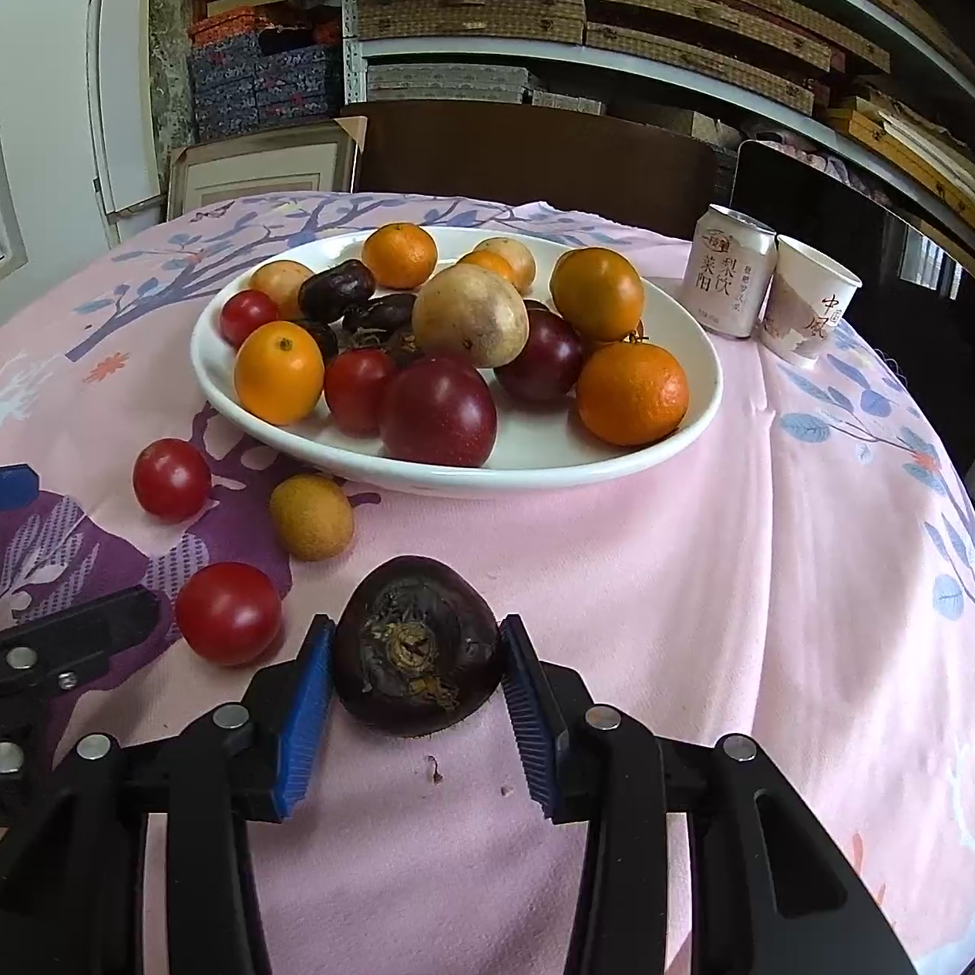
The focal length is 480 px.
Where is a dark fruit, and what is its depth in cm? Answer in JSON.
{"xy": [418, 658], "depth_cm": 10.7}
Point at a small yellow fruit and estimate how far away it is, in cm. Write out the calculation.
Pixel: (310, 512)
Endpoints: (298, 475), (327, 558)
Span in pixels = √((327 - 298)² + (558 - 475)²) = 88 px
True span ≈ 2.7 cm
Distance = focal length × true span / span in pixels = 480 × 2.7 / 88 = 14.7 cm
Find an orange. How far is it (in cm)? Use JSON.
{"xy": [277, 373], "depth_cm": 15.1}
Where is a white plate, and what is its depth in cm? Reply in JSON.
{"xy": [542, 450], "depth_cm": 18.1}
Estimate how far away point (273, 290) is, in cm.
22.2
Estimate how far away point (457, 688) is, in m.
0.105
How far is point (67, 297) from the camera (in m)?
0.340
